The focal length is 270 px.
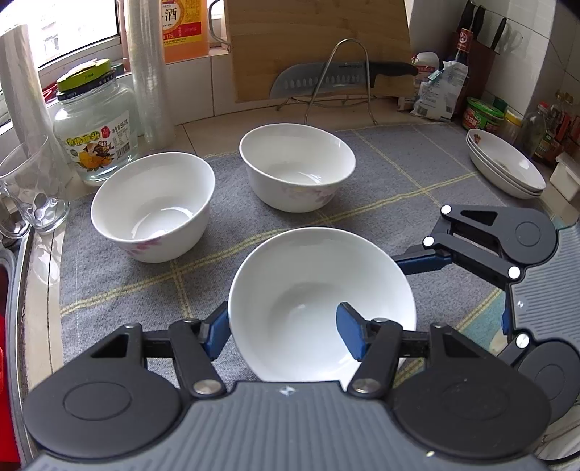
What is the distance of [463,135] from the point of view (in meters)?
0.460

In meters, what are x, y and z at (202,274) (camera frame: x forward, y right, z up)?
(0.207, -0.068, -0.026)

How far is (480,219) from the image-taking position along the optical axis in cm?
14.0

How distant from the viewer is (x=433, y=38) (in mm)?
439

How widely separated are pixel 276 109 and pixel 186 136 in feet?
0.544

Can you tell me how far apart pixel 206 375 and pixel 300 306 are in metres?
0.108

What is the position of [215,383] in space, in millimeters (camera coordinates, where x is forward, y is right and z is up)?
(61, -19, -36)

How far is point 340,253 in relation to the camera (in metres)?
0.168

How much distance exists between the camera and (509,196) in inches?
13.10

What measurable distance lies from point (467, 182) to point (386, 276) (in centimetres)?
30.3

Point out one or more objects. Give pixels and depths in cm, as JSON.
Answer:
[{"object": "grey checked mat", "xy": [392, 170], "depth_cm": 32.9}, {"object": "wooden board", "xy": [319, 43], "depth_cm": 31.3}]

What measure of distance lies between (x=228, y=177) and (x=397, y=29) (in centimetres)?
42.4

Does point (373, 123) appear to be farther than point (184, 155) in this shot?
Yes

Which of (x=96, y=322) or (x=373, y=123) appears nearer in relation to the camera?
(x=96, y=322)

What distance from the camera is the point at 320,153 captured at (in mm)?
277

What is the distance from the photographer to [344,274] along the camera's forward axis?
0.556 feet

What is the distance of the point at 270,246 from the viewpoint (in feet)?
0.524
